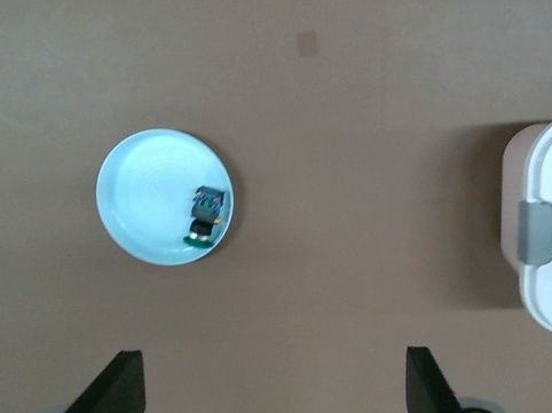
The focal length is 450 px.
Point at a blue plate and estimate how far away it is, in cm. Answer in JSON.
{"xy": [154, 172], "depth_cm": 60.2}
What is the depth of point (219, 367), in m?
0.660
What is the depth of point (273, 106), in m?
0.578
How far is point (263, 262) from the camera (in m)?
0.622
